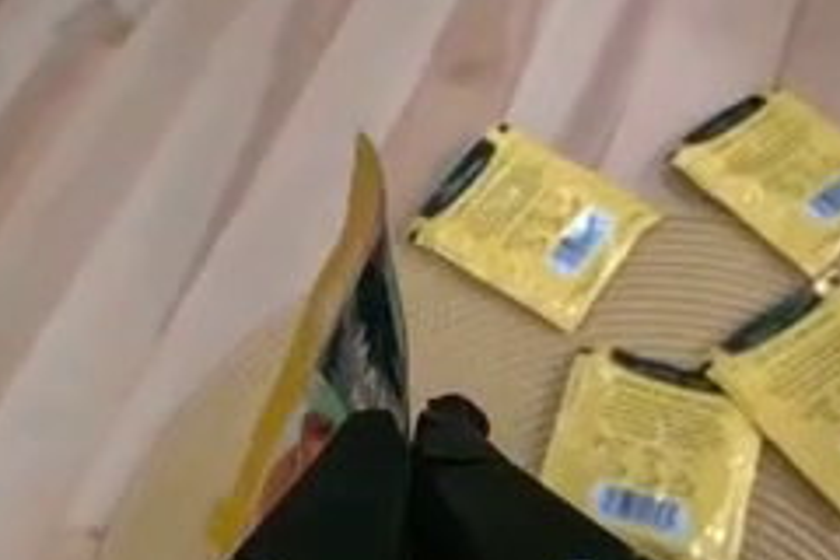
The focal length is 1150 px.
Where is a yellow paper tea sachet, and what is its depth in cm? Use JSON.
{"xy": [533, 222], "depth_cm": 43.0}
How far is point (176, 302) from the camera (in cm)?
43.8
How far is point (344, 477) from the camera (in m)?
0.090
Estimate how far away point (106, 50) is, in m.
0.519
